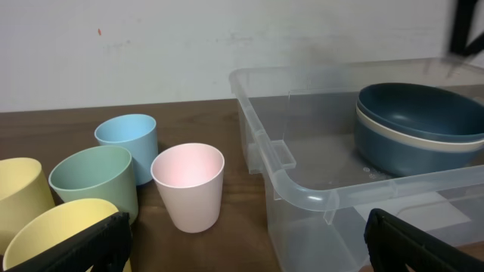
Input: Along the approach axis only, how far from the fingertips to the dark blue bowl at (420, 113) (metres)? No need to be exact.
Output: 0.29
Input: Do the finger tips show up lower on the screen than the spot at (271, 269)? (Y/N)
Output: N.
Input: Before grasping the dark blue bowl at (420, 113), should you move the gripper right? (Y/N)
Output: Y.
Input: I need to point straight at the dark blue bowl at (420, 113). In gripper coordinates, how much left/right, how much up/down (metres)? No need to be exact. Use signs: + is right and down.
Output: [0.28, 0.07]
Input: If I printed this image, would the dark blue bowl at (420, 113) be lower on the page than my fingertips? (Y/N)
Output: N.
